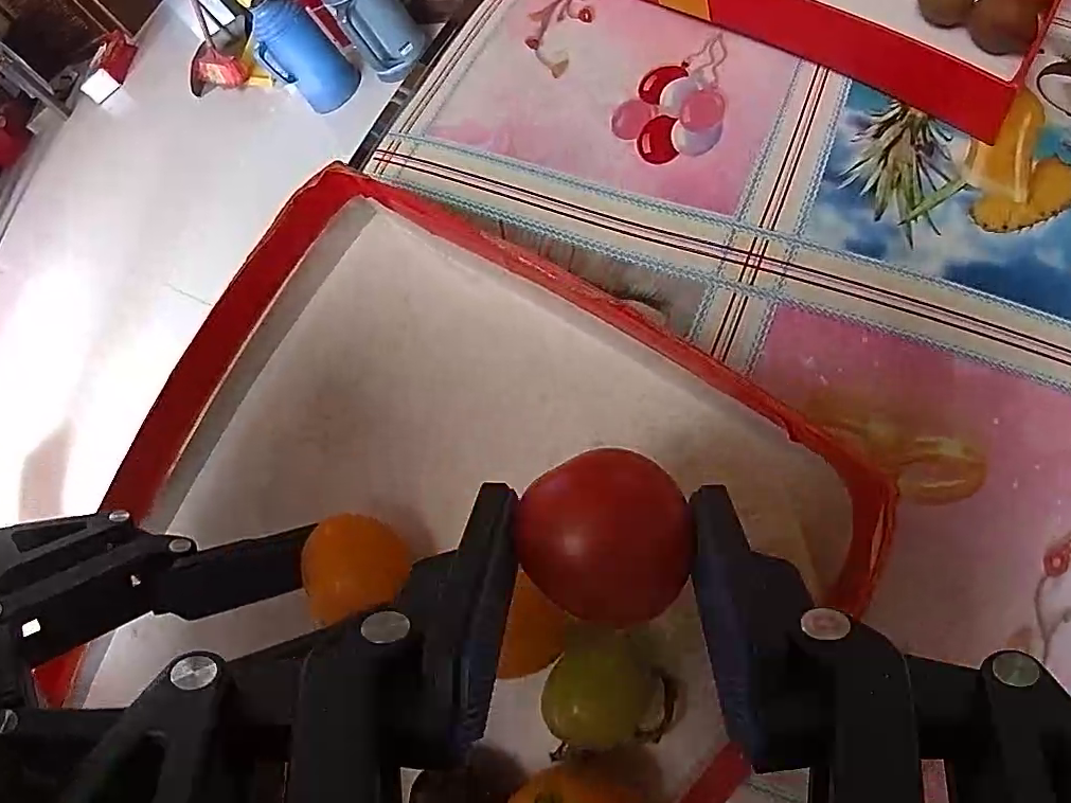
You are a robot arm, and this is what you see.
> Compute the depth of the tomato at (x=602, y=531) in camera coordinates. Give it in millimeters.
103 millimeters
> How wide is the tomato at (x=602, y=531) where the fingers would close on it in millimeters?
32 millimeters
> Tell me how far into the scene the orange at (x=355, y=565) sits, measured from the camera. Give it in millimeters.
149 millimeters
